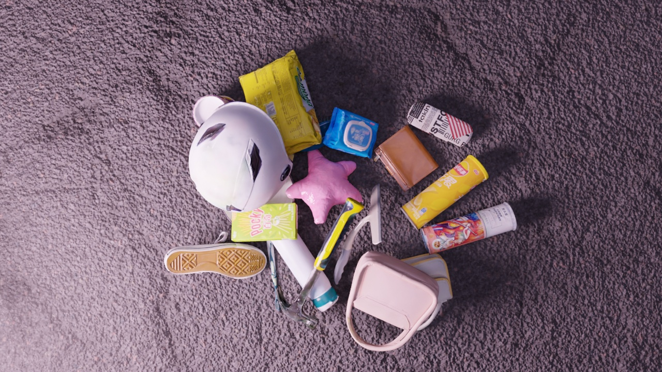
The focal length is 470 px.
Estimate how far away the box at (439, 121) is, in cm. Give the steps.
Edge pixels: (409, 109), (470, 138)
Real size across the view: about 16.4 cm
Apparent size = sqrt((470 - 409)^2 + (138 - 109)^2) = 68 px
Depth = focal length * real size / apparent size = 470 * 16.4 / 68 = 113.4 cm
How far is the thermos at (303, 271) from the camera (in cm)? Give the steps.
Edge pixels: (284, 239), (330, 307)
Real size across the view: about 20.1 cm
Apparent size = sqrt((330 - 284)^2 + (307 - 239)^2) = 82 px
Depth = focal length * real size / apparent size = 470 * 20.1 / 82 = 115.2 cm
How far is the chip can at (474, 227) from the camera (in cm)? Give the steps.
Edge pixels: (424, 242), (514, 214)
Real size across the view: about 22.8 cm
Apparent size = sqrt((514 - 424)^2 + (242 - 214)^2) = 94 px
Depth = focal length * real size / apparent size = 470 * 22.8 / 94 = 114.0 cm
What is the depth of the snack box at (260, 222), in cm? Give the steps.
Edge pixels: (231, 224), (297, 221)
Real size across the view: about 15.6 cm
Apparent size = sqrt((297 - 231)^2 + (224 - 221)^2) = 66 px
Depth = focal length * real size / apparent size = 470 * 15.6 / 66 = 111.1 cm
